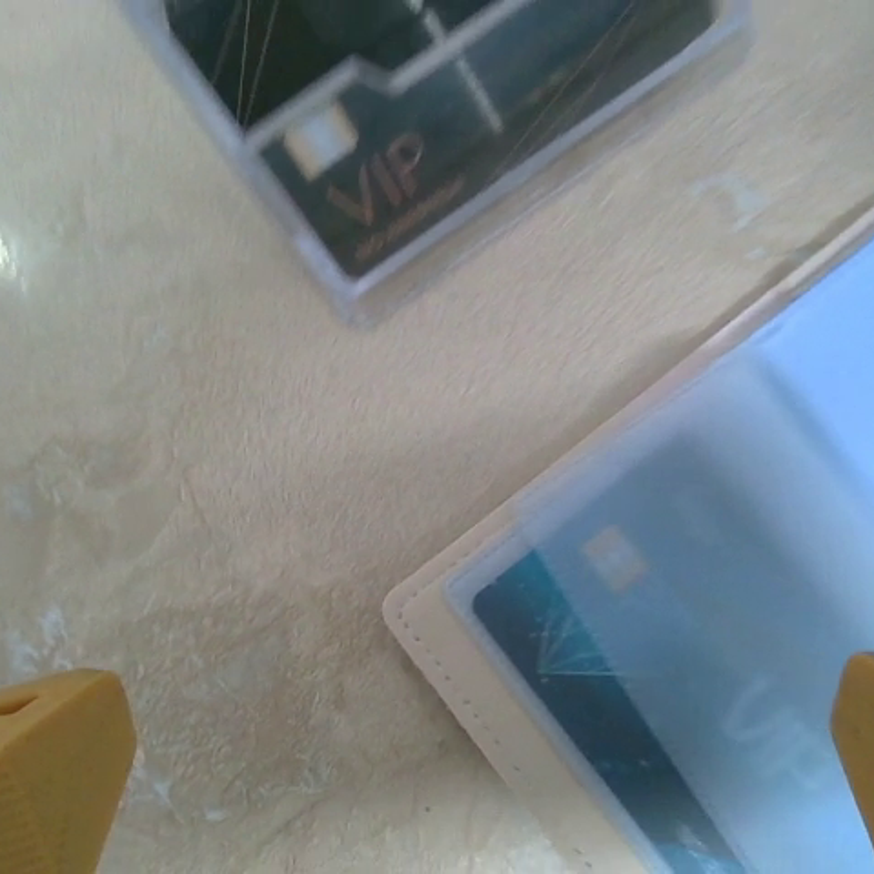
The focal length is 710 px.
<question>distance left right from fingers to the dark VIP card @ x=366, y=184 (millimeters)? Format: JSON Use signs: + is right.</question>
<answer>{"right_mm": -20}</answer>
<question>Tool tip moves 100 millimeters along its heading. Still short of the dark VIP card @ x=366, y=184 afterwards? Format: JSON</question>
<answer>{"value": false}</answer>
